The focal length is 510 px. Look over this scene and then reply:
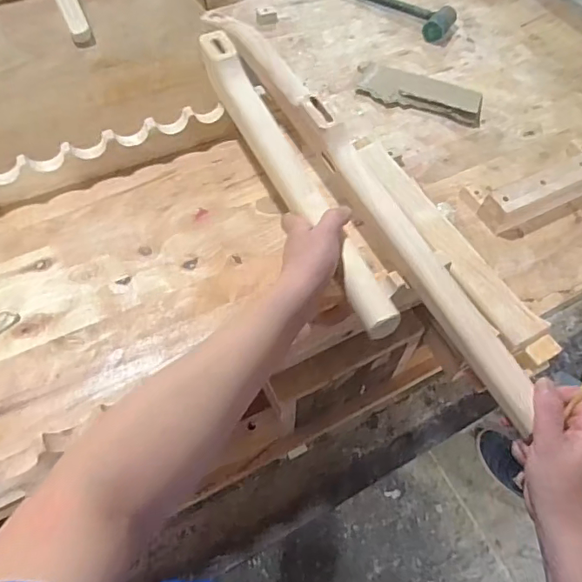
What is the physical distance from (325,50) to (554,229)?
1.930 ft

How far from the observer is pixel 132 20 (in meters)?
0.835

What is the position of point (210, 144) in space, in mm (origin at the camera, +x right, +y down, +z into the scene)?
(-105, -191, 659)

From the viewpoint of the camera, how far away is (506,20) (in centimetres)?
110.2

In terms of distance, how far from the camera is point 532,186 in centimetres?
78.9

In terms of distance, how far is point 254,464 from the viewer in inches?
25.37

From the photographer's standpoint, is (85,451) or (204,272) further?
(204,272)

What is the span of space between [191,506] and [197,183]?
0.392 m

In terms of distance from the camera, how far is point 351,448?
664mm

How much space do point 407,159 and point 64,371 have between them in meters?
0.654

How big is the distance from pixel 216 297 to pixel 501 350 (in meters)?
0.293

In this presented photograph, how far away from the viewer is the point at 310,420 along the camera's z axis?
0.635m

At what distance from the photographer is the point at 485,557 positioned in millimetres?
1255

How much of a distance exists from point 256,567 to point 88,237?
100.4cm

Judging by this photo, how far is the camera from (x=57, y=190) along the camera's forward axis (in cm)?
62.2

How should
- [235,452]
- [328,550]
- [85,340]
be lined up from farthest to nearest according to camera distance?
[328,550] > [235,452] > [85,340]

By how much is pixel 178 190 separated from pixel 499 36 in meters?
0.868

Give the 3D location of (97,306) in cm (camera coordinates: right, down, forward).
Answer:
(-20.6, 1.6, 55.4)

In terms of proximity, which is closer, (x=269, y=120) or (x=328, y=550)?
(x=269, y=120)

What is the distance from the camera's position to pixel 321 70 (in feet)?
3.297

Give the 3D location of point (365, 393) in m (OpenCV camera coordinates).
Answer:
(0.100, 0.136, 0.678)

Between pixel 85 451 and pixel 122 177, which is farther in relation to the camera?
pixel 122 177

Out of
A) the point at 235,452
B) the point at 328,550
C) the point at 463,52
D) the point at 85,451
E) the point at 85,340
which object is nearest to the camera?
the point at 85,451
